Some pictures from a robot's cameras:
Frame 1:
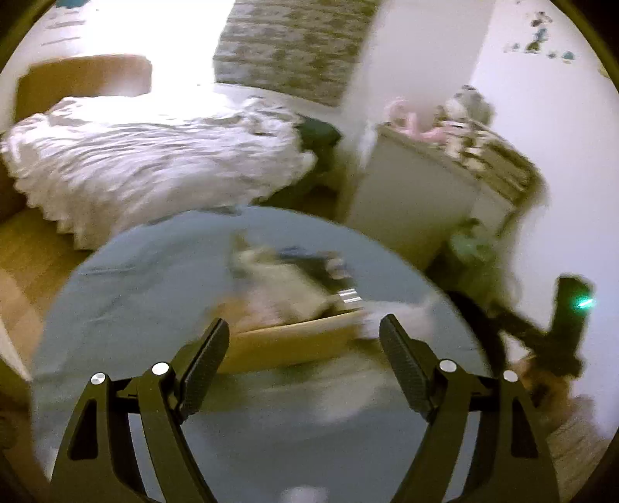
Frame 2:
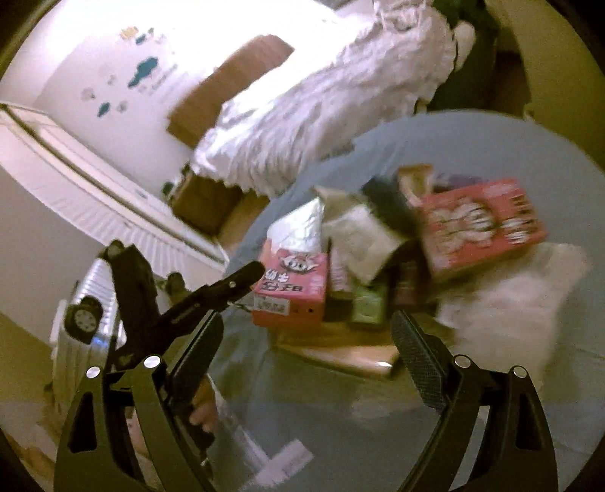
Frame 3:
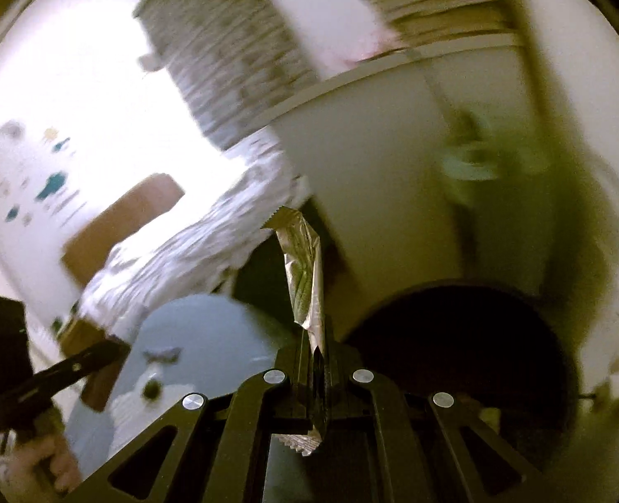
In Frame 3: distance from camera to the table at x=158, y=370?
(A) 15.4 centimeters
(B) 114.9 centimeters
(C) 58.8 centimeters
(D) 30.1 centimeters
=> D
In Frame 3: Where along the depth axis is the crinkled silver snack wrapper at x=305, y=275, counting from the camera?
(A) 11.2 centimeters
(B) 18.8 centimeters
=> A
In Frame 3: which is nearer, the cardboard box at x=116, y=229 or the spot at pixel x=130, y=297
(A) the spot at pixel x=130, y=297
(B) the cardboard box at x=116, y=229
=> A
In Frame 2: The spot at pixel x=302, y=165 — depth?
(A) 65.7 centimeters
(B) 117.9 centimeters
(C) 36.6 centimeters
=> A
